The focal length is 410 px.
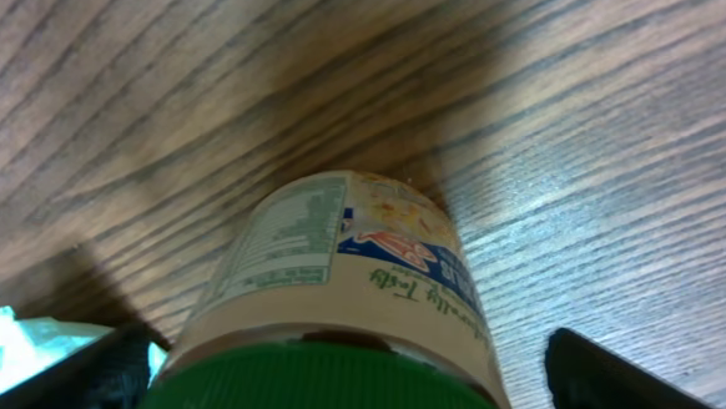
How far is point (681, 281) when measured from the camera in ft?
0.41

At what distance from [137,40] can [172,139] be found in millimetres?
25

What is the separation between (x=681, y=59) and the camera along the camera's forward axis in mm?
94

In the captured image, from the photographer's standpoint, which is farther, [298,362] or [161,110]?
[161,110]

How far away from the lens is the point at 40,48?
98mm

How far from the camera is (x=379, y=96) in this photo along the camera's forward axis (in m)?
0.10

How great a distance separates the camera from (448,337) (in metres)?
0.06

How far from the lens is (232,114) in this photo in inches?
4.12

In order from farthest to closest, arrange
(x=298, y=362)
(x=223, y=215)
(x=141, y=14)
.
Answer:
(x=223, y=215)
(x=141, y=14)
(x=298, y=362)

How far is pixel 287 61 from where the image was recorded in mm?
98

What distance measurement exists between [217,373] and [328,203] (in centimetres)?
4.3

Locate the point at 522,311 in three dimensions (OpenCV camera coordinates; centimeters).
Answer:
(5.2, 3.5, 13.2)

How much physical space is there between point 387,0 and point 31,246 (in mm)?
132

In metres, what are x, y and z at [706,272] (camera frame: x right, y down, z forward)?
(0.103, 0.020, 0.122)

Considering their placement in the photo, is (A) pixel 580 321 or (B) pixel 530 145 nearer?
(B) pixel 530 145

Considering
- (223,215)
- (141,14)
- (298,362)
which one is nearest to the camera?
(298,362)

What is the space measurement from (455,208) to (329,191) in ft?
0.14

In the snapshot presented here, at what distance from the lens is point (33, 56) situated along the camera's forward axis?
9.9cm

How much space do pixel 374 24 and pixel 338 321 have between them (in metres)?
0.07

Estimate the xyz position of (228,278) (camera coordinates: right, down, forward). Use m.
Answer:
(-0.024, 0.013, 0.072)

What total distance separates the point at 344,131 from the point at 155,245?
71mm

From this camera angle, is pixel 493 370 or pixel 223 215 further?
pixel 223 215

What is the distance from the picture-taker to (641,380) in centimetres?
6.8
